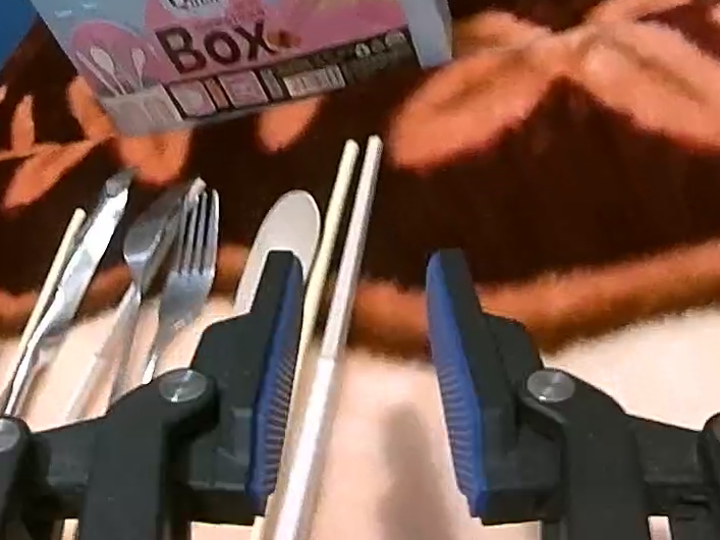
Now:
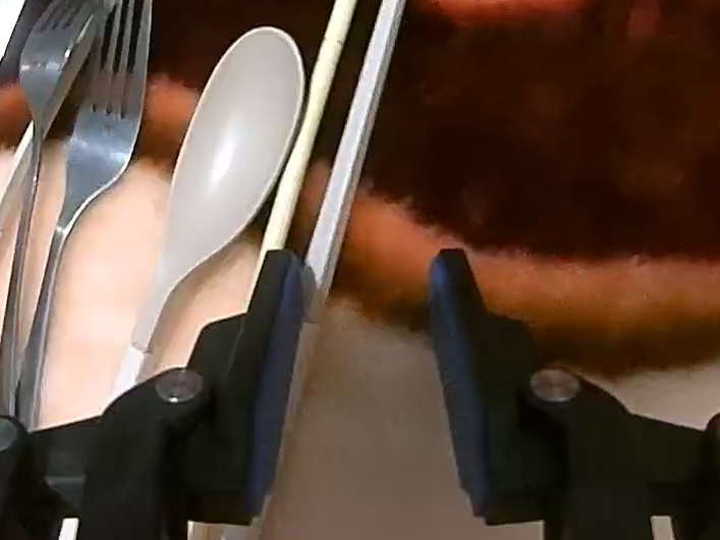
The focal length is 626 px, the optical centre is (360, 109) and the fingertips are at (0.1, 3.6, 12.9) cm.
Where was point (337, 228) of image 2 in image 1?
[347, 305]
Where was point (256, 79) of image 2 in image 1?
[287, 223]
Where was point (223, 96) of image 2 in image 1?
[266, 240]
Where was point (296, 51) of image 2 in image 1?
[313, 202]
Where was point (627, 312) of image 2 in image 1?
[558, 306]
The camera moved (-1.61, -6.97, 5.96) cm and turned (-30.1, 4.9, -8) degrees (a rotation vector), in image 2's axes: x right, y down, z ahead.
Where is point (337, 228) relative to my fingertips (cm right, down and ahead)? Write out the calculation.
In image 1: (347, 305)
Lens distortion: small
Without the rotation = (347, 305) rotated by (30.1, -4.9, 8) degrees = (289, -39)
Parallax in y = -39 - 228 = -267 px
Pixels from centre = -39 - 109 = -148 px
Depth = (focal length × move down - pixels from centre × move ahead) / parallax = (626 × (-6.97) - (-148) × 5.96) / (-267) = (-4363.22 - (-882.08)) / (-267) = -3481.14 / (-267) = 13.0 cm
Right of the camera = (x - centre x) × depth / focal length = (337 - 360) × 13.0 / 626 = -0.5 cm
Down from the camera = (y - centre y) × depth / focal length = (228 - 109) × 13.0 / 626 = 2.5 cm
Offset = (right, down, depth) - fingertips = (-0.5, 2.5, 13.0) - (0.1, 3.6, 12.9) = (-0.6, -1.1, 0.1) cm
If I closed now, would that point be between the fingertips? maybe
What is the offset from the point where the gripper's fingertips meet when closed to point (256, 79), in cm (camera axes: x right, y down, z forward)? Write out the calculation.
In image 1: (287, 223)
Lens distortion: small
Without the rotation = (287, 223) rotated by (30.1, -4.9, 8) degrees = (234, -133)
Parallax in y = -133 - 79 = -212 px
Pixels from centre = -133 - 109 = -242 px
Depth = (focal length × move down - pixels from centre × move ahead) / parallax = (626 × (-6.97) - (-242) × 5.96) / (-212) = (-4363.22 - (-1442.32)) / (-212) = -2920.9 / (-212) = 13.8 cm
Right of the camera = (x - centre x) × depth / focal length = (256 - 360) × 13.8 / 626 = -2.3 cm
Down from the camera = (y - centre y) × depth / focal length = (79 - 109) × 13.8 / 626 = -0.7 cm
Offset = (right, down, depth) - fingertips = (-2.3, -0.7, 13.8) - (0.1, 3.6, 12.9) = (-2.4, -4.3, 0.9) cm
If I closed now, would that point be between the fingertips? no
